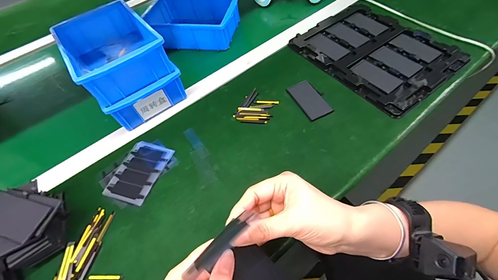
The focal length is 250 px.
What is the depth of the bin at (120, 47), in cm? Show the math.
Edge pixels: (71, 78), (160, 34)
Real size ≈ 17.0 cm
Apparent size = √((160 − 71)² + (78 − 34)²) = 99 px
Distance from the camera = focal length × real size / apparent size = 250 × 17.0 / 99 = 42.9 cm
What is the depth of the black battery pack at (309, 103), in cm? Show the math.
Edge pixels: (296, 84), (322, 117)
Real size ≈ 7.6 cm
Apparent size = √((322 − 296)² + (117 − 84)²) = 42 px
Distance from the camera = focal length × real size / apparent size = 250 × 7.6 / 42 = 45.2 cm
